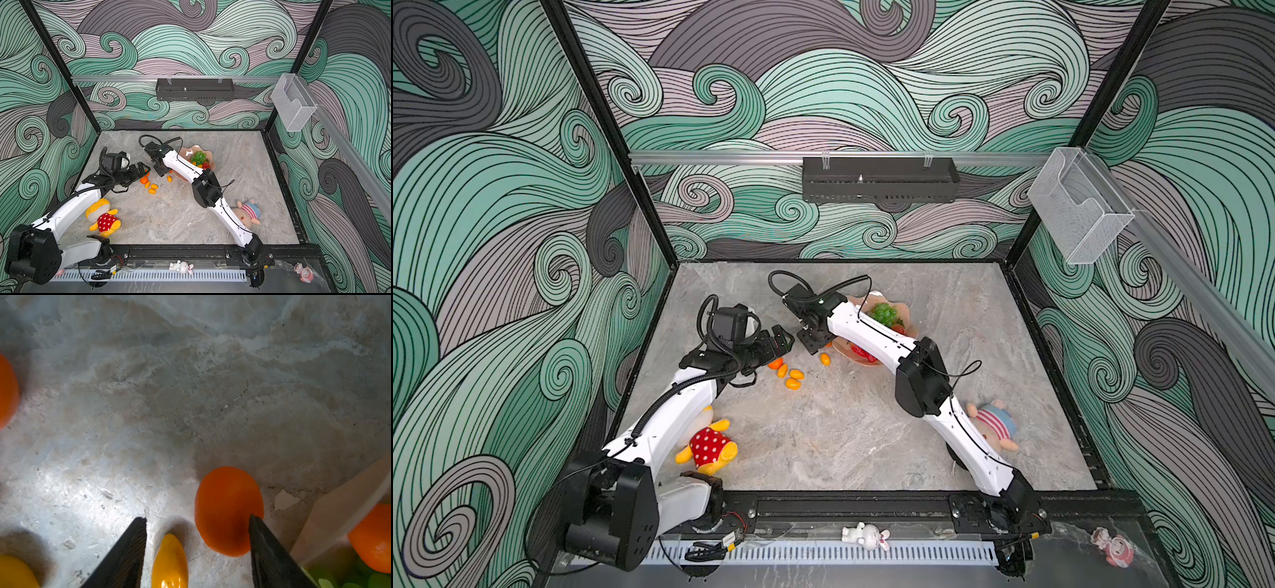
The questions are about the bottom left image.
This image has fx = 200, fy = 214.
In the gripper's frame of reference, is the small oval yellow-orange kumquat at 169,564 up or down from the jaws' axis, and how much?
down by 34mm
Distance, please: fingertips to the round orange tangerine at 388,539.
around 134mm
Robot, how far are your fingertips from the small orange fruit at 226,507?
around 18mm
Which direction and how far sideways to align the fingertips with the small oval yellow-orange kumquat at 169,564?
left by 14mm
